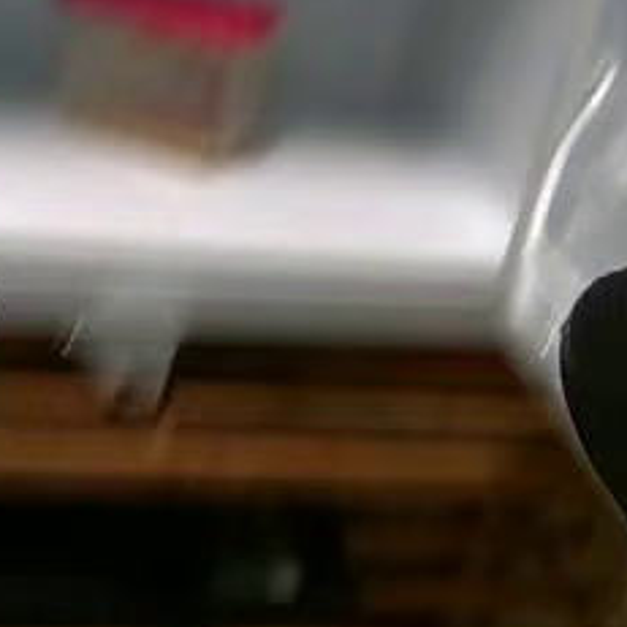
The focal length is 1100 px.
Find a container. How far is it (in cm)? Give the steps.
Pixel: (166, 55)
Opposite edges: (65, 34), (265, 84)
Apparent size = √((265 - 65)² + (84 - 34)²) = 206 px
Actual size ≈ 9.0 cm
Distance = focal length × actual size / apparent size = 1100 × 9.0 / 206 = 48.1 cm
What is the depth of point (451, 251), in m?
0.44
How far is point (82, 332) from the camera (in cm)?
40.8
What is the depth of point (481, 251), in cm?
44.4
